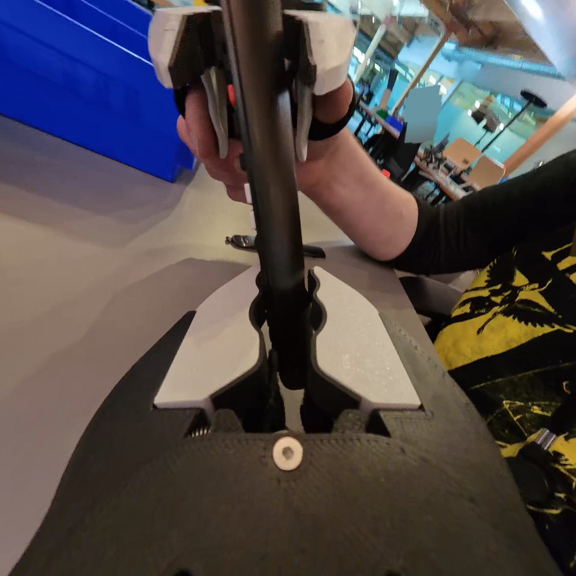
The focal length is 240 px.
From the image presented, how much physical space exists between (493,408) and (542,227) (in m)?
0.22

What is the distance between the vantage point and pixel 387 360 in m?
0.07

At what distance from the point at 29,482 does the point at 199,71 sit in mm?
183

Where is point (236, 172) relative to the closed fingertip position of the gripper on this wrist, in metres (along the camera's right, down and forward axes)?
(-0.038, -0.075, 0.035)

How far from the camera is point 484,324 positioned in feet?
0.97

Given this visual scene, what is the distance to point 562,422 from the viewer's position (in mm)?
211

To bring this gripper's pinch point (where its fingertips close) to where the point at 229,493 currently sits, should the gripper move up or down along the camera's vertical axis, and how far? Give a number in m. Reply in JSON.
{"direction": "down", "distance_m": 0.048}

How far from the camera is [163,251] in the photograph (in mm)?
213

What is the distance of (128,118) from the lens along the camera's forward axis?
0.23 meters

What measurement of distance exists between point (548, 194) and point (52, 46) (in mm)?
495

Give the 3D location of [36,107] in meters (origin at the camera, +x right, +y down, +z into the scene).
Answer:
(-0.229, -0.164, 0.220)

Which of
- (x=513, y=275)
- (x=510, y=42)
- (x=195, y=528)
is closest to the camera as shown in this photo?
(x=195, y=528)

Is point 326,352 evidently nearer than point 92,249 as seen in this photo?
Yes

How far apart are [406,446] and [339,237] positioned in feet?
1.18

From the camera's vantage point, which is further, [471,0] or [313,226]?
[471,0]

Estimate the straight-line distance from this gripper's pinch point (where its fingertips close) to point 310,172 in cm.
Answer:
14.7

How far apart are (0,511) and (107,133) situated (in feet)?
0.94

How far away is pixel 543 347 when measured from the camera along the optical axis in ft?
0.79

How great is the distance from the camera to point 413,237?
0.33m

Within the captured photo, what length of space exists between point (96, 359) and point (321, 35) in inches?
7.29

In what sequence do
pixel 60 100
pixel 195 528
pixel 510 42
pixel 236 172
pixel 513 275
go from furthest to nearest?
pixel 510 42 > pixel 513 275 > pixel 60 100 > pixel 236 172 > pixel 195 528

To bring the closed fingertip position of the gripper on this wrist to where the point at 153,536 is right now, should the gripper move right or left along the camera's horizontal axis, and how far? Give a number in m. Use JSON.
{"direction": "left", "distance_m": 0.022}

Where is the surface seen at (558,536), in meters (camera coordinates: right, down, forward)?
(0.219, 0.200, 0.195)

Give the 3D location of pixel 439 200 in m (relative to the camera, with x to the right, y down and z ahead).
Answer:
(1.833, -1.061, 2.932)

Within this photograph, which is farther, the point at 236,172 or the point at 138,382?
the point at 236,172

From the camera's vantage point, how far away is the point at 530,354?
0.807ft

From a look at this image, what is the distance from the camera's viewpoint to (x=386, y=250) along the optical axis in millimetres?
344
